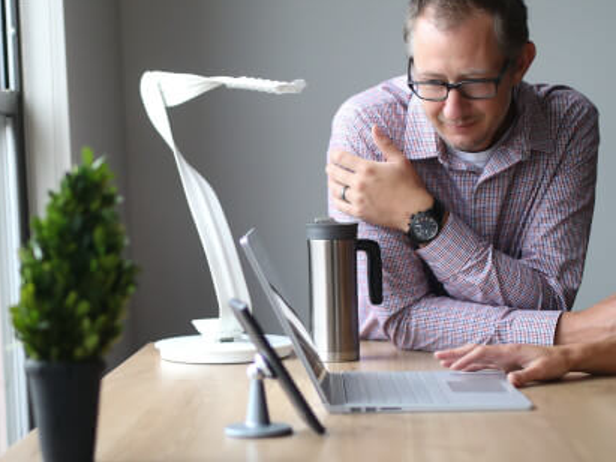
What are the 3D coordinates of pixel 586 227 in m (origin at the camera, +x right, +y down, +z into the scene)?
(0.53, -0.01, 1.98)

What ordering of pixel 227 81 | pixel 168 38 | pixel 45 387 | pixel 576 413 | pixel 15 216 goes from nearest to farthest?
pixel 45 387
pixel 576 413
pixel 227 81
pixel 15 216
pixel 168 38

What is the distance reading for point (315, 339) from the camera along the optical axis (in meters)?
1.77

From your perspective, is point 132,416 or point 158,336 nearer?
point 132,416

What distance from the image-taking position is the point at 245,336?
1.90m

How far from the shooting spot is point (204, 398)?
1504mm

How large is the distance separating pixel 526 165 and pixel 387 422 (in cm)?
82

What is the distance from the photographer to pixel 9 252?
7.38 ft

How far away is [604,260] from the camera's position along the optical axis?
2897 mm

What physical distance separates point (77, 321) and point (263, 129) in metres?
1.86

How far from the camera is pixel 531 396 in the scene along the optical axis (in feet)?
4.81

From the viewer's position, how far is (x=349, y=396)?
1.45 meters

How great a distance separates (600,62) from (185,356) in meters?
1.60

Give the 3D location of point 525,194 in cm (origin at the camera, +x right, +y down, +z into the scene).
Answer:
(41, -7, 198)

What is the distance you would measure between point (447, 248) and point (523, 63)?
1.30 ft

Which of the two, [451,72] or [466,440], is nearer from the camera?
[466,440]

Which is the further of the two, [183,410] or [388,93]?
[388,93]

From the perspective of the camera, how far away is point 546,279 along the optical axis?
1934 mm

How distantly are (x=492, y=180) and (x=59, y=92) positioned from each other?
39.3 inches

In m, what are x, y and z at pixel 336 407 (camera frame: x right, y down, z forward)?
(0.04, 0.23, 1.37)

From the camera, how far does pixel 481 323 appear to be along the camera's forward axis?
1.81 m

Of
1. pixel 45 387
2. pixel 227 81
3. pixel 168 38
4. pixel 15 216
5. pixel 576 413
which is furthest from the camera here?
pixel 168 38

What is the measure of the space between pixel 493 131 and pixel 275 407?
78 cm
